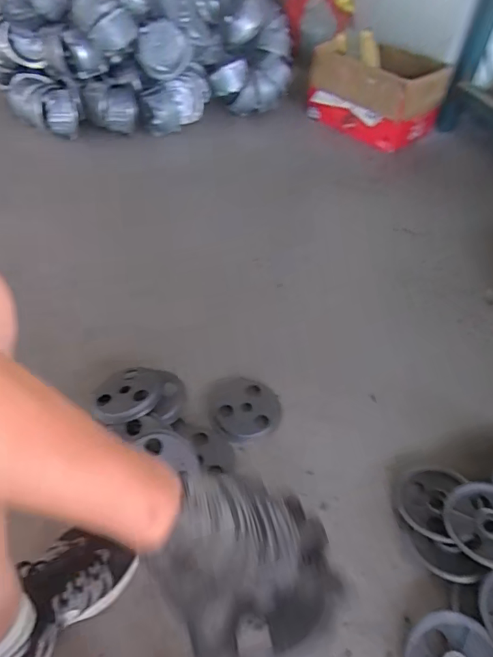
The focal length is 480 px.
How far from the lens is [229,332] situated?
1171 mm

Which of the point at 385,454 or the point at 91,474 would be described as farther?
the point at 385,454

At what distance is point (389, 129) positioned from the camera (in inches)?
56.28

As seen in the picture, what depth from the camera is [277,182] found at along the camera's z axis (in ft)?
4.675

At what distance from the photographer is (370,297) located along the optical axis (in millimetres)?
1148

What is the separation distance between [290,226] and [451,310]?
1.345 feet

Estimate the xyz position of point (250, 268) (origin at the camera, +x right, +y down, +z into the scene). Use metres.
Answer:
(0.009, -0.143, 1.143)

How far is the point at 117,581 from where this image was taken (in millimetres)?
627

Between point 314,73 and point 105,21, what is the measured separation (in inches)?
24.70

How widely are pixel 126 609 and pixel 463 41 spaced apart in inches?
64.11

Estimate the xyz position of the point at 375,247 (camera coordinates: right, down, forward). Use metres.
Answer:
(0.320, -0.202, 1.185)

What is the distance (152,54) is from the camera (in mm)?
1275

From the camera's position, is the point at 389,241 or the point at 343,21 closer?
the point at 389,241

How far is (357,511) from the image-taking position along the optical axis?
72.7cm

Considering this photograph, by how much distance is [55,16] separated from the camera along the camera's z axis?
134.5cm

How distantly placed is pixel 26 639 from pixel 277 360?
78.5cm

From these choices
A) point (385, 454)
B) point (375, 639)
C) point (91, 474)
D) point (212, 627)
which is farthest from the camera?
point (385, 454)

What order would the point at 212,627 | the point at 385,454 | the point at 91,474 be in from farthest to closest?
the point at 385,454 → the point at 212,627 → the point at 91,474

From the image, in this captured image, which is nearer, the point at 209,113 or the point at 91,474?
the point at 91,474

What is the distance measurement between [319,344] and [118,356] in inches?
19.26

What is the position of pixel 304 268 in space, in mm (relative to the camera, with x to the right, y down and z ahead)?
(139, -145, 1145)

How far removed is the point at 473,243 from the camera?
1181mm

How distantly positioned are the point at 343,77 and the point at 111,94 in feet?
2.268
